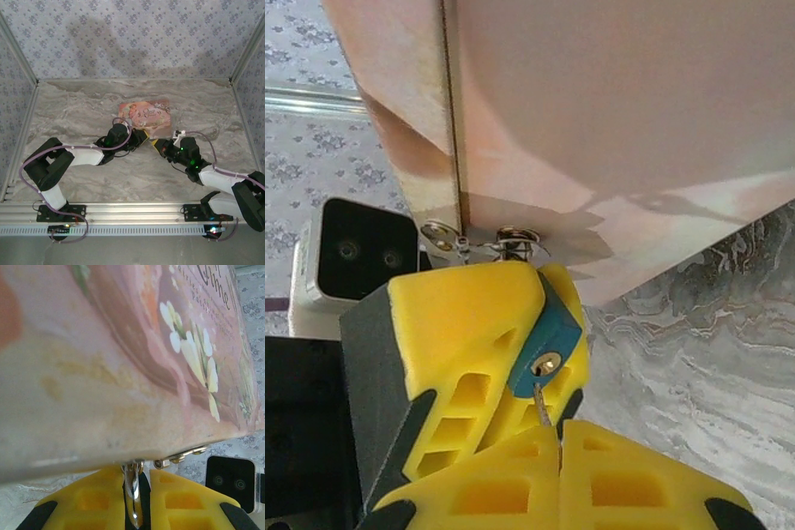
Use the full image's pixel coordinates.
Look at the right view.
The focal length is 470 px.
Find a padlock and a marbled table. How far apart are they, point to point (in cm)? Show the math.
Padlock: pixel (553, 331), depth ≈ 11.2 cm
Marbled table: pixel (794, 343), depth ≈ 17.5 cm
Gap in the image plane ≈ 9.1 cm
Depth gap = 17.5 - 11.2 = 6.3 cm
Total distance = √(gap in the image plane² + depth gap²) = √(9.1² + 6.3²) = 11.1 cm
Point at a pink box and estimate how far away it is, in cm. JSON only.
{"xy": [672, 103], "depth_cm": 6.7}
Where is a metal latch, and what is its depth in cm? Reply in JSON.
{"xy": [517, 239], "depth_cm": 12.9}
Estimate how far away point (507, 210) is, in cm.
11.3
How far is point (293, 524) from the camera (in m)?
0.125
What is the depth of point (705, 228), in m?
0.121
